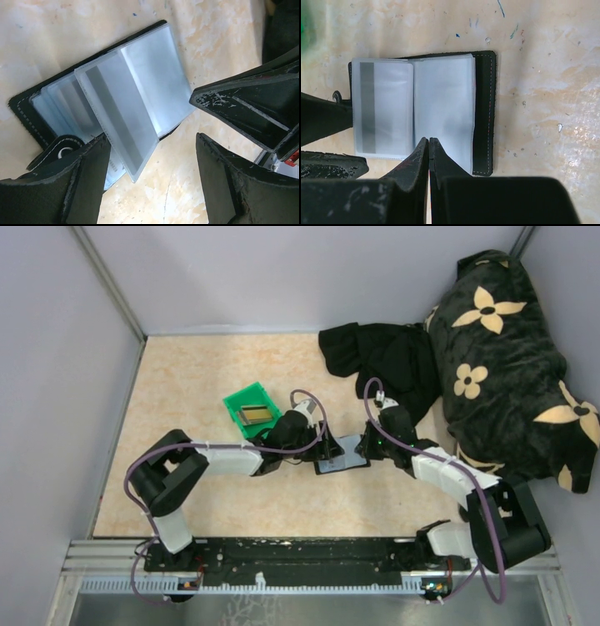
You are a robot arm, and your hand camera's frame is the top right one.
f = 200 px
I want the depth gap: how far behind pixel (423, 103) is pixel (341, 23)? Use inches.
1.3 inches
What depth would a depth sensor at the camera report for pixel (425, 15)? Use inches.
6.9 inches
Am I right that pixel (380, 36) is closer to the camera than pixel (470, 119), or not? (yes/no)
no
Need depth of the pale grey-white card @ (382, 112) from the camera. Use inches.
7.1 inches
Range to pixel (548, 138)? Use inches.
6.2 inches
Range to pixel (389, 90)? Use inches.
7.0 inches
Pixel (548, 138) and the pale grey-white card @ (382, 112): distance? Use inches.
5.5 inches
